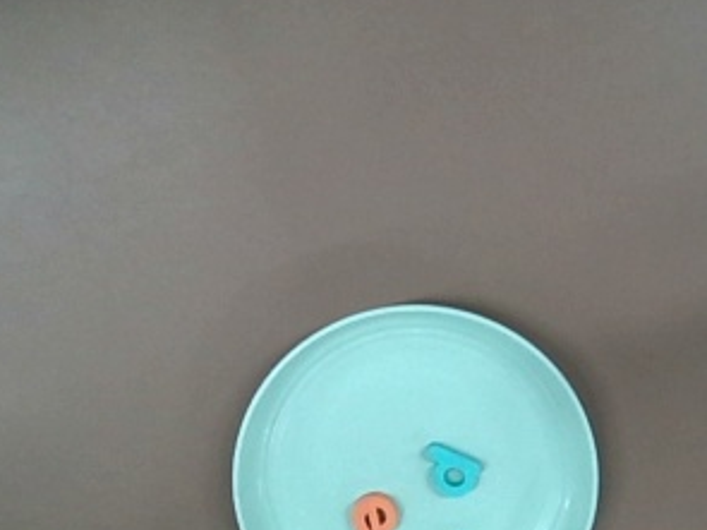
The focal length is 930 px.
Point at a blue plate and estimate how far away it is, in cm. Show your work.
Location: (396, 394)
Edges: (233, 479), (597, 479)
Size in the image = 597 - 233 = 364 px
Actual size ≈ 19.9 cm
Distance = focal length * actual size / size in the image = 930 * 19.9 / 364 = 50.8 cm
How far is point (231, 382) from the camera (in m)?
0.523
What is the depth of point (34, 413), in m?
0.528
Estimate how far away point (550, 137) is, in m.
0.500
